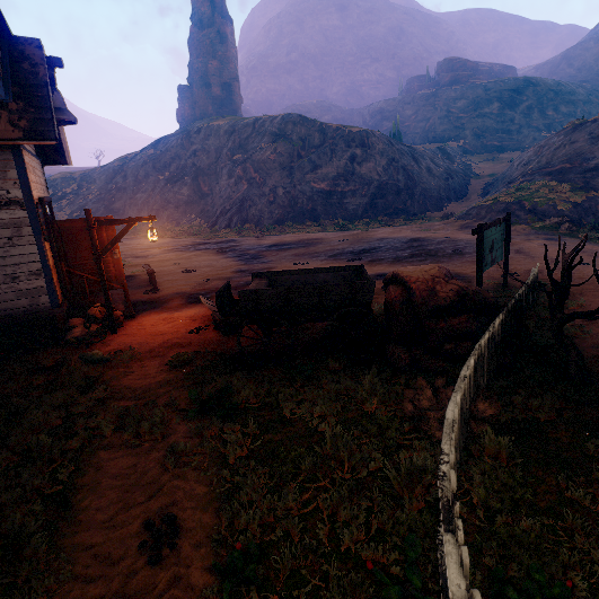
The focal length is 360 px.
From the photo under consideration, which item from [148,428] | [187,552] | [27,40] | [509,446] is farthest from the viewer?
[27,40]

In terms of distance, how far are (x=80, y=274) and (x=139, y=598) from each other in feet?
30.6

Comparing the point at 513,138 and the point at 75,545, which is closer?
the point at 75,545

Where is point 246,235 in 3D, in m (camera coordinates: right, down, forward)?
(-4.53, -5.72, 31.56)

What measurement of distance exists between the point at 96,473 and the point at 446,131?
66986 mm

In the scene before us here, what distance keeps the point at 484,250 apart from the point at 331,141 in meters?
33.8

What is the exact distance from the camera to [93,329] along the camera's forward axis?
10.1 m

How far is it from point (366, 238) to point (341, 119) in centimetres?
6230

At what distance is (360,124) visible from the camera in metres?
72.0

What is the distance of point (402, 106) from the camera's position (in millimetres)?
64893

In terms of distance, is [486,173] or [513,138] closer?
[486,173]

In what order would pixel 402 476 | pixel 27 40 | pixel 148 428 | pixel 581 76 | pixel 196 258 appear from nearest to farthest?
pixel 402 476 < pixel 148 428 < pixel 27 40 < pixel 196 258 < pixel 581 76

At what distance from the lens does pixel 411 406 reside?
18.0ft

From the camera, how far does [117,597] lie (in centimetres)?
360

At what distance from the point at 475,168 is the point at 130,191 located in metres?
45.2

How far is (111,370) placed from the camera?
26.7 ft

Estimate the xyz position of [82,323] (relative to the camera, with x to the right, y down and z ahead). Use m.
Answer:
(-6.03, 0.61, 10.63)

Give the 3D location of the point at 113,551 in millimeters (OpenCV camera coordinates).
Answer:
(-1894, 2567, 4035)

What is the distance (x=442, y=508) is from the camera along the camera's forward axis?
3009 millimetres

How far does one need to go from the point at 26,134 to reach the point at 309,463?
886 cm

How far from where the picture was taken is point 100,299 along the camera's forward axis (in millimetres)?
11580

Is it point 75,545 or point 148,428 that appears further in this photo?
point 148,428

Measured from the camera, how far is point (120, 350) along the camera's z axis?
907 cm
